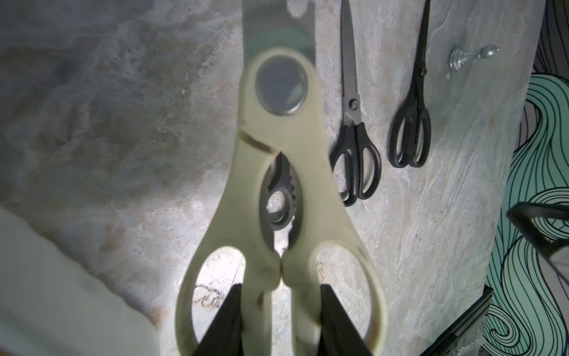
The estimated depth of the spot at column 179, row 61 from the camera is 4.7 inches.
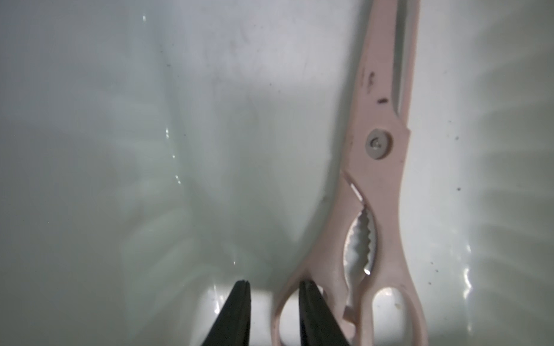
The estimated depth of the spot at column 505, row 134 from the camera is 3.2 inches.
